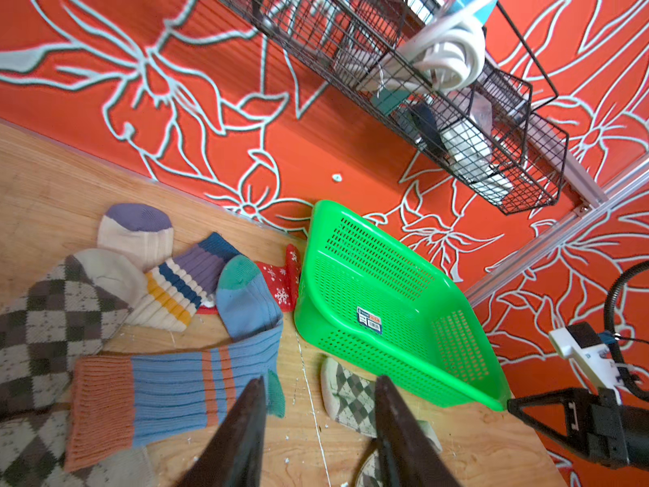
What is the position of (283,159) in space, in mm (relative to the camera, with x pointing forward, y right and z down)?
(454, -70, -134)

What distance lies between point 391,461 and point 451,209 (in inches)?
23.84

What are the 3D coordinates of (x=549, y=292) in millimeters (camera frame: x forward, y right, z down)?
(692, 550, 111)

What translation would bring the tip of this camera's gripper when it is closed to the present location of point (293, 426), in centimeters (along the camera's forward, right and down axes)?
(20.6, -3.2, 13.9)

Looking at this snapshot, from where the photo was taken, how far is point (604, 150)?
22.78 inches

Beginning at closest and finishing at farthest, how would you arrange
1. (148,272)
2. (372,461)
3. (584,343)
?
(148,272), (372,461), (584,343)

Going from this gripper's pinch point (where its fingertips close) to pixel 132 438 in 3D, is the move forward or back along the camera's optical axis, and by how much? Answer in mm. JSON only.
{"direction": "forward", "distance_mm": 112}

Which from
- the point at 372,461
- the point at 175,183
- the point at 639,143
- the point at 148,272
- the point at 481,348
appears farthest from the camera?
the point at 639,143

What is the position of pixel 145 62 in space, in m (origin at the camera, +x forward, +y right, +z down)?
(0.328, -0.224, -0.212)

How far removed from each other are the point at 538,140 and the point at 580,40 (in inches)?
5.56

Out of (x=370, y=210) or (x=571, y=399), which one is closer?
(x=571, y=399)

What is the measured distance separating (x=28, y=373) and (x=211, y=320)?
0.499 ft

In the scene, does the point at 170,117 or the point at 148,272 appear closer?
the point at 148,272

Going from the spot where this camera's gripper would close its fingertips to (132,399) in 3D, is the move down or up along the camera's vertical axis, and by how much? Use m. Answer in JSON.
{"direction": "down", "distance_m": 0.072}

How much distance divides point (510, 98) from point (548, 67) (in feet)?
0.298

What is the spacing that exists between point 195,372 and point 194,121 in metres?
0.313

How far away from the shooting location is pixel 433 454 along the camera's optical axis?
0.065 m

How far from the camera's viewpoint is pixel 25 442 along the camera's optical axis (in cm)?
17.3

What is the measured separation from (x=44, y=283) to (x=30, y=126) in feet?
0.865

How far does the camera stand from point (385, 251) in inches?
21.72

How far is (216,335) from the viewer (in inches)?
12.46

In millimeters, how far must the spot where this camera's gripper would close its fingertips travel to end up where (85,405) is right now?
220

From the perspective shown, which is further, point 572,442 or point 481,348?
point 481,348

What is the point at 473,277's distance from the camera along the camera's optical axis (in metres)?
0.801

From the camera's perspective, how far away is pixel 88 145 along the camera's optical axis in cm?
37.4

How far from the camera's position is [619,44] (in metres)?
0.440

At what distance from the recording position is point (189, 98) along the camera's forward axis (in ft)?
1.190
